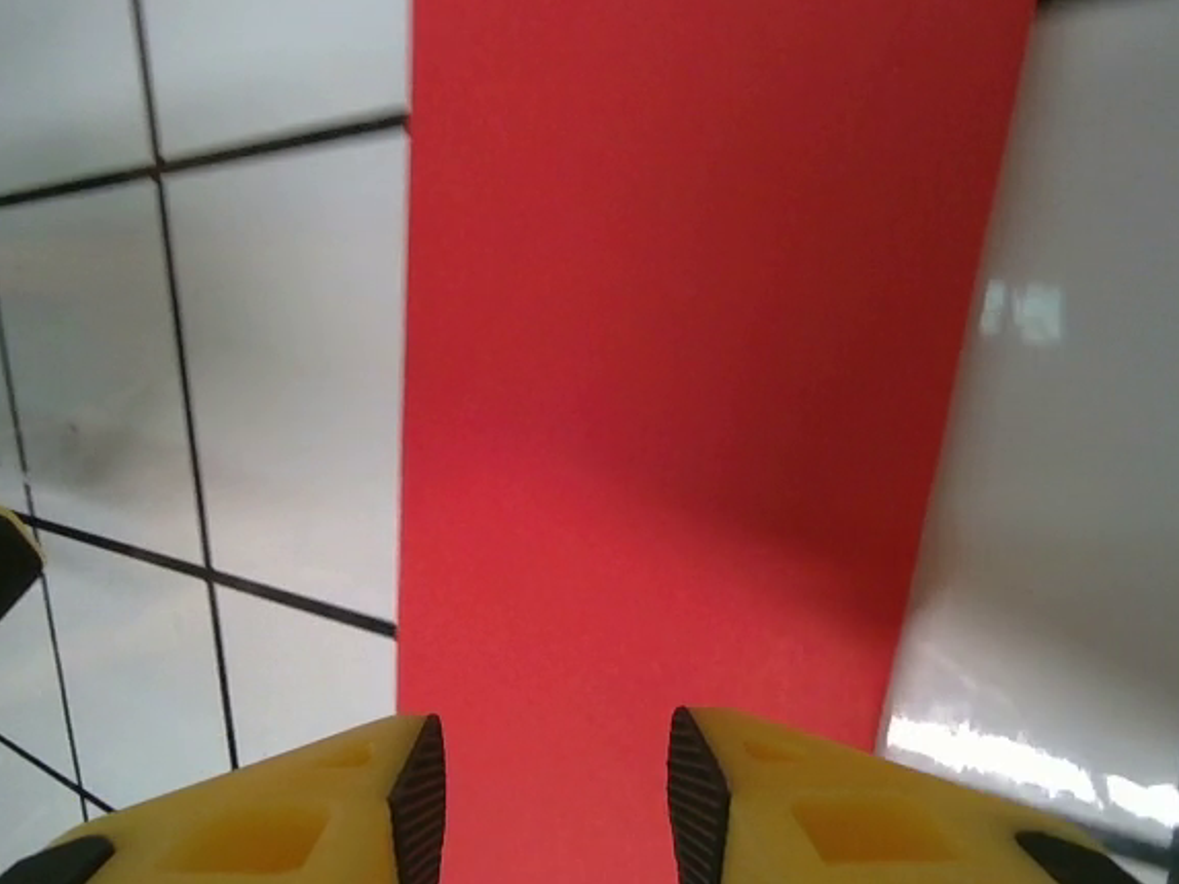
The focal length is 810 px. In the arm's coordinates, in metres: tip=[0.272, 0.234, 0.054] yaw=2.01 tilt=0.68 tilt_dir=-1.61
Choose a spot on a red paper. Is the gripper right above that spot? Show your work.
Red paper: at (707, 167)
Spot straight below the gripper: (715, 630)
Error right in the picture: about -0.001 m
Error up in the picture: about 0.070 m
Picture right, in the arm's axes = (cos(yaw), sin(yaw)) = (cos(2.01), sin(2.01)) = (-0.425, 0.905)
Picture up, in the arm's axes = (-sin(yaw), cos(yaw)) = (-0.905, -0.425)
Move = error right * picture right + error up * picture up = -0.001 * (-0.425, 0.905) + 0.070 * (-0.905, -0.425) = (-0.063, -0.031) m
New position = tip + move = (0.272, 0.234) + (-0.063, -0.031) = (0.209, 0.203) m
Length of the move = sqrt((-0.063)^2 + (-0.031)^2) = 0.070 m
Lined up (within 0.02 m)? 0.070 >= 0.02, so no
